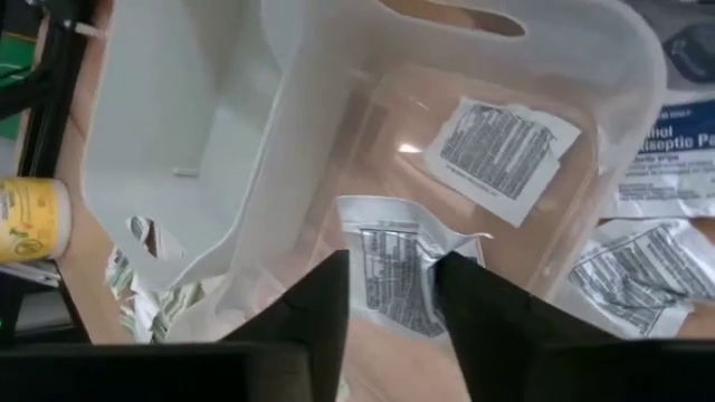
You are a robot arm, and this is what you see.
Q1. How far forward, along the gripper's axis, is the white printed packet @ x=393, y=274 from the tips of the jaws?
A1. About 0.8 cm.

